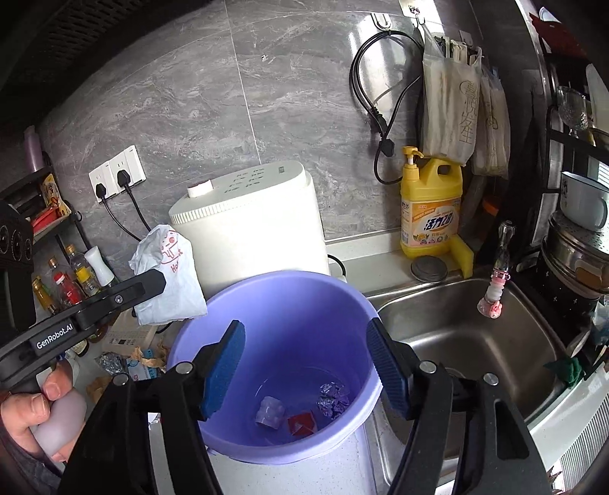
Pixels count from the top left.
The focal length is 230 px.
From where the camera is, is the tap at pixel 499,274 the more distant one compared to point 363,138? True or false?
false
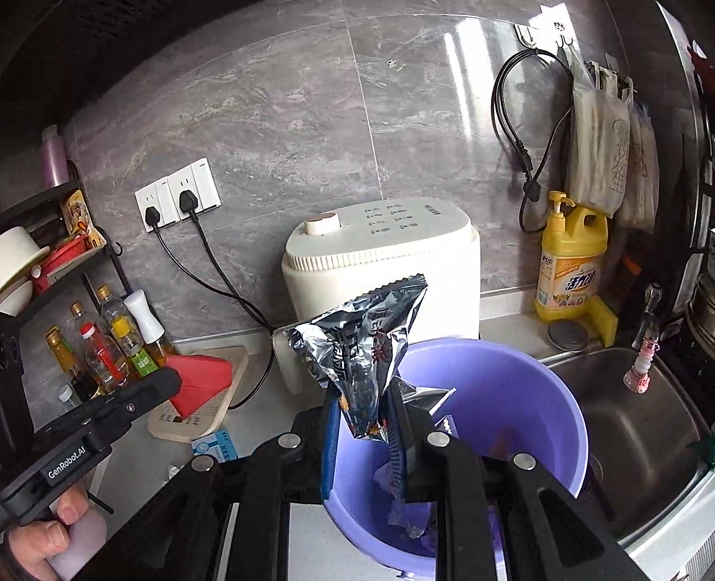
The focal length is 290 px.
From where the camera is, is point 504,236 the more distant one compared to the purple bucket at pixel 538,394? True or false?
true
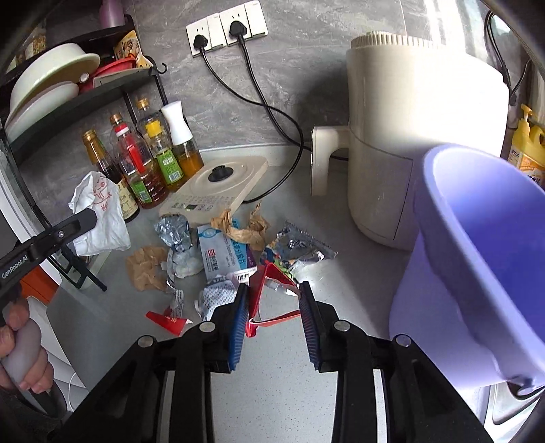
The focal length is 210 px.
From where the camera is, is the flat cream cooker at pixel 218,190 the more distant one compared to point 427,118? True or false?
true
